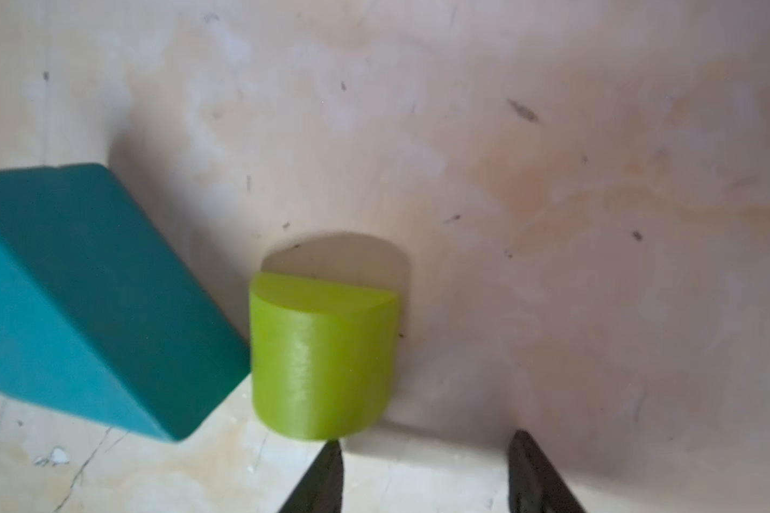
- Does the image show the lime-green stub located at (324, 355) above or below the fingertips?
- Above.
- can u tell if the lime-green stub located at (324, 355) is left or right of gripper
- Left.
